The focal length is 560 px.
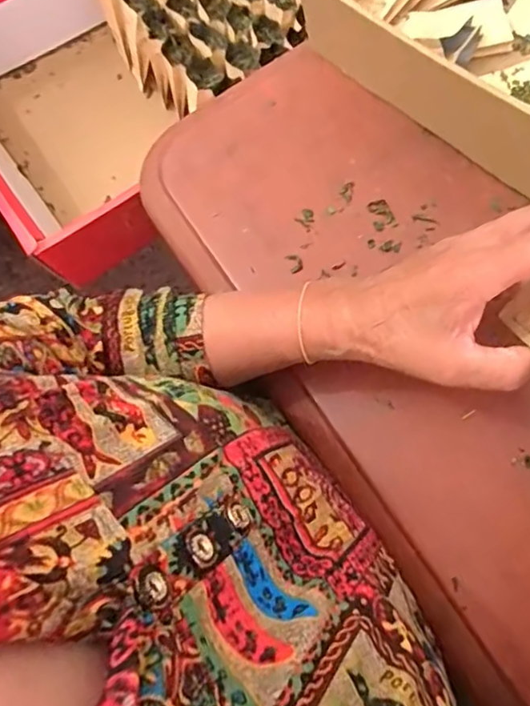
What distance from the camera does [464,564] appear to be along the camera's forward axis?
1.173 ft

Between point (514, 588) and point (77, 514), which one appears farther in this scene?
point (514, 588)

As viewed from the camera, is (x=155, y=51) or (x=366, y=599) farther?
(x=155, y=51)

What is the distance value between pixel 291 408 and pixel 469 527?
0.472 ft

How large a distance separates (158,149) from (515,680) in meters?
0.469

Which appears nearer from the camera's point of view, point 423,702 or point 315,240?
point 423,702

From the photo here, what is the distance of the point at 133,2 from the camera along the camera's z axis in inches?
23.98

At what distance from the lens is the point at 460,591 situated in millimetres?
355

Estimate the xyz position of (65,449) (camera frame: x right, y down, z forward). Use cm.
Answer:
(-7.3, 3.4, 23.7)

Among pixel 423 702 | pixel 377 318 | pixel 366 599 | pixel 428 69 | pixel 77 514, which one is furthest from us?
pixel 428 69

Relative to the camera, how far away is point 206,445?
282 millimetres

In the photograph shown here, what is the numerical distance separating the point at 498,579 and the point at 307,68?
0.415 metres

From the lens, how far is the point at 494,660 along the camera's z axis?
1.112 feet

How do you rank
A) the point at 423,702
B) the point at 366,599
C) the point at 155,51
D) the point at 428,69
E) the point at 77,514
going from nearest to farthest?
the point at 77,514 < the point at 423,702 < the point at 366,599 < the point at 428,69 < the point at 155,51

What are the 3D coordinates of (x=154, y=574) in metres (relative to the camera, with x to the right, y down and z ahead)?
(-0.036, 0.074, 0.216)

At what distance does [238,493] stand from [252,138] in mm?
305

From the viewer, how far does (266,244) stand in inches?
17.32

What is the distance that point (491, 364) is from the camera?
0.282 meters

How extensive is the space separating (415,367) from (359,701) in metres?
0.147

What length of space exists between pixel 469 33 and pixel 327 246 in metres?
0.206

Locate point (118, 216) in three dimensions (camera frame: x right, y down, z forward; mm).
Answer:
(-142, -140, 580)

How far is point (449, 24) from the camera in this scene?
426mm

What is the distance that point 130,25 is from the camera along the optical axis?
62.0 cm
